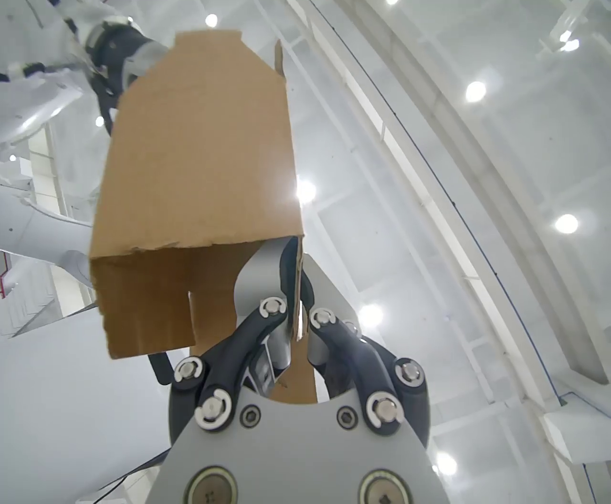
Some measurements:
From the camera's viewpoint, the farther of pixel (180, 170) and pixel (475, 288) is pixel (475, 288).
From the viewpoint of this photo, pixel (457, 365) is 4.30 m away.
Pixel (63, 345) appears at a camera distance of 0.27 m.
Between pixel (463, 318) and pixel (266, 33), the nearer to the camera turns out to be pixel (463, 318).
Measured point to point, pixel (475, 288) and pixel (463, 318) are 0.63 m apart.
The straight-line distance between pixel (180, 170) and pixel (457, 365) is 5.68 m.
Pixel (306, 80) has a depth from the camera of 5.12 m.
